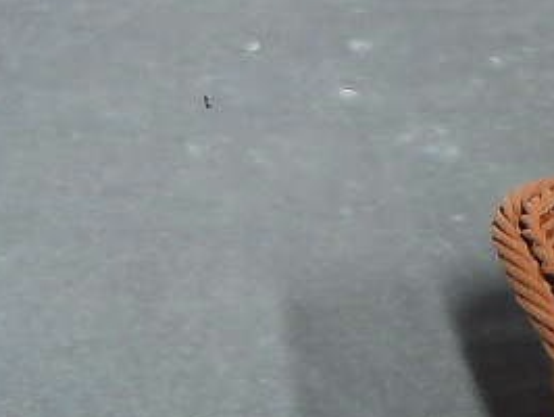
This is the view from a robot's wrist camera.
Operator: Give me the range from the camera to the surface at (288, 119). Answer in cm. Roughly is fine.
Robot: around 50 cm
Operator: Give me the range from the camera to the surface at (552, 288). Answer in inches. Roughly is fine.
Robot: around 10 in
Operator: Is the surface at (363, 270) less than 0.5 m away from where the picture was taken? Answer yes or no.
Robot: yes
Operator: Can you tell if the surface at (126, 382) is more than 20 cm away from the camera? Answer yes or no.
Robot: yes
